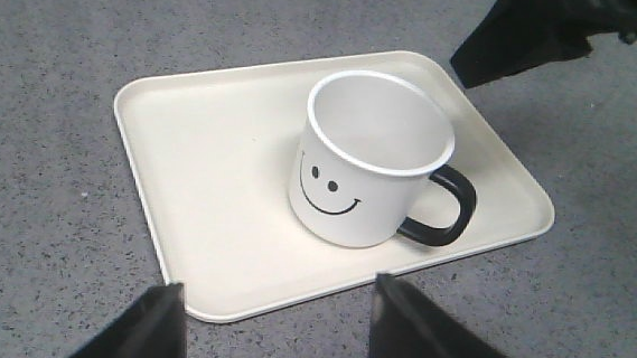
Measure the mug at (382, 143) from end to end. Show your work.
Physical size ≈ 11.2 cm
Edges: (382, 73), (382, 242)
Size in pixels = 242 - 73 = 169 px
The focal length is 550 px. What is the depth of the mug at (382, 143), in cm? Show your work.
Distance = focal length · physical size / size in pixels = 550 · 11.2 / 169 = 36.4 cm
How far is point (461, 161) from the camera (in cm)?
45.5
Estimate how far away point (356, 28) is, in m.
0.561
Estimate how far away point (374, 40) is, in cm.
55.3
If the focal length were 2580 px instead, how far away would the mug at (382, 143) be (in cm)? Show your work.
Distance = focal length · physical size / size in pixels = 2580 · 11.2 / 169 = 171.0 cm
